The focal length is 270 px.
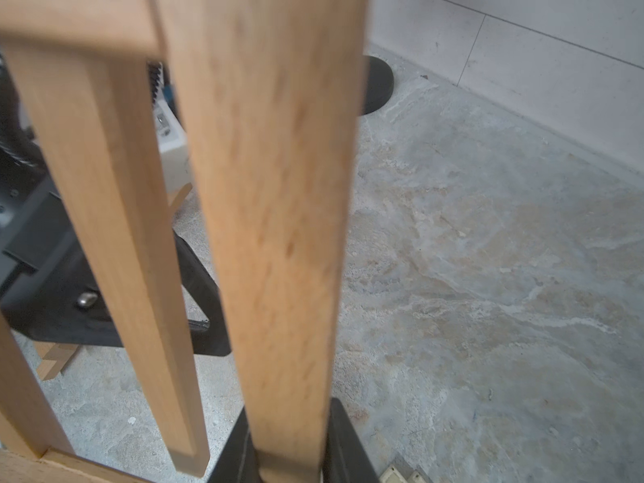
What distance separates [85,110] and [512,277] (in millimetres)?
367

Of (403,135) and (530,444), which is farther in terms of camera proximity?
(403,135)

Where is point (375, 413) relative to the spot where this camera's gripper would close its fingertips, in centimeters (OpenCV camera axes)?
(6.0, 10.0, 16.9)

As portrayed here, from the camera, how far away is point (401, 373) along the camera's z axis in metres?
0.276

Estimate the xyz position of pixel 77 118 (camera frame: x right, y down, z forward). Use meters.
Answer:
(-0.041, -0.019, 0.041)

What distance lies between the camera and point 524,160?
0.381 metres

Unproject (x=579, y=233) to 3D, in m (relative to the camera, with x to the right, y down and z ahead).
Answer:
(0.280, -0.007, 0.332)

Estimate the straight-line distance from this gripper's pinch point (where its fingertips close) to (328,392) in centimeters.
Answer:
4.5

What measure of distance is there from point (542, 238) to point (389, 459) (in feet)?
0.899

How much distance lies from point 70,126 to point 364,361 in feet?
0.946

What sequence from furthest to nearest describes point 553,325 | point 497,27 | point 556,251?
point 497,27
point 556,251
point 553,325

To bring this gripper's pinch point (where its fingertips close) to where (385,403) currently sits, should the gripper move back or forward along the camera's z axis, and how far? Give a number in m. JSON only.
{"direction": "forward", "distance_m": 0.173}

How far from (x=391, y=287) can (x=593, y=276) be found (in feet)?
0.655

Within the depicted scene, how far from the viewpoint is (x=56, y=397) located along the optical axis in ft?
0.914

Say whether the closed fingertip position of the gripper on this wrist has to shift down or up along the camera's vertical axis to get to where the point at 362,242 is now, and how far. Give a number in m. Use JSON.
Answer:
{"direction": "up", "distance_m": 0.053}

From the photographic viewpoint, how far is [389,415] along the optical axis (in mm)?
260

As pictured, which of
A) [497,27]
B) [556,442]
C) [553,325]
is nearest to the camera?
[556,442]

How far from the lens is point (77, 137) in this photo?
0.043 metres

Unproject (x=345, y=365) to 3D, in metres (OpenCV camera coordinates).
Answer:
(0.022, 0.121, 0.281)

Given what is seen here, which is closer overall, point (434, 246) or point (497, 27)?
point (434, 246)

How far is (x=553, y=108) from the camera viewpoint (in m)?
0.393

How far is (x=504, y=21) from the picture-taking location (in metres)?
0.387

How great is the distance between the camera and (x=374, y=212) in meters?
0.360

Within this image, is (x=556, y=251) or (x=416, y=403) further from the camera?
(x=556, y=251)

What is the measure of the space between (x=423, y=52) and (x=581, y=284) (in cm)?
38.0

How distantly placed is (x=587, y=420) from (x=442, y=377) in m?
0.114

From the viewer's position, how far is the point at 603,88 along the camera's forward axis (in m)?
0.355
